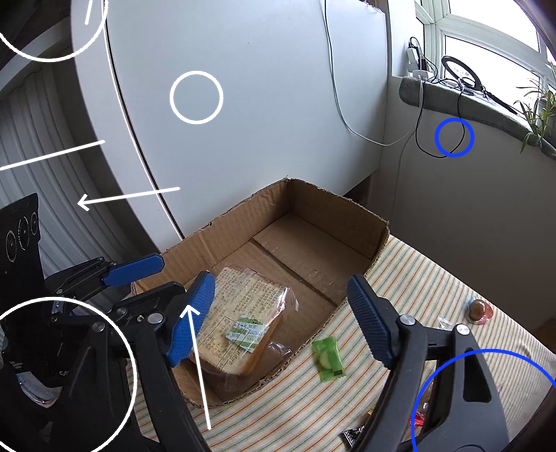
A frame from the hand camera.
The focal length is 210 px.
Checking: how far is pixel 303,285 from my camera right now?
24.0 centimetres
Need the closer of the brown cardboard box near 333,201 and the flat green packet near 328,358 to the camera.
the flat green packet
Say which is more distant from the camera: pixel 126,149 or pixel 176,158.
pixel 176,158
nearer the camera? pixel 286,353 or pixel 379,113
pixel 286,353
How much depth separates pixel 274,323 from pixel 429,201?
35.7 centimetres
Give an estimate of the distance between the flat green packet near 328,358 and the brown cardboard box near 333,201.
18.6 centimetres
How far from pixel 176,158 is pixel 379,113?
53.9 centimetres
